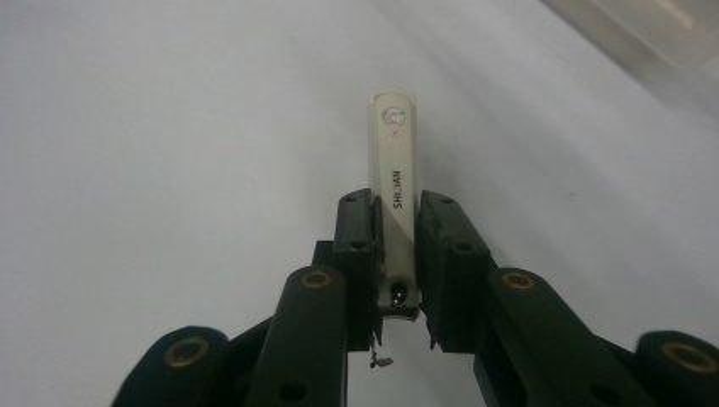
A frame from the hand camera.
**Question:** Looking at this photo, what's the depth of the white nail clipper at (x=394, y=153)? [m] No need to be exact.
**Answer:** roughly 0.09 m

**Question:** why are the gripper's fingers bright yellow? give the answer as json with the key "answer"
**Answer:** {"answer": "they aren't bright yellow, the gripper's fingers are black"}

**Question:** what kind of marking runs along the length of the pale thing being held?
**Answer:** dark printed lettering

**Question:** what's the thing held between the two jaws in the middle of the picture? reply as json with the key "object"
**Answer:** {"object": "nail clipper"}

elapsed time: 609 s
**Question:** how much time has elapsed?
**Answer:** 609 seconds have elapsed.

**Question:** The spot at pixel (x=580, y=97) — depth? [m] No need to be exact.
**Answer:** roughly 0.17 m

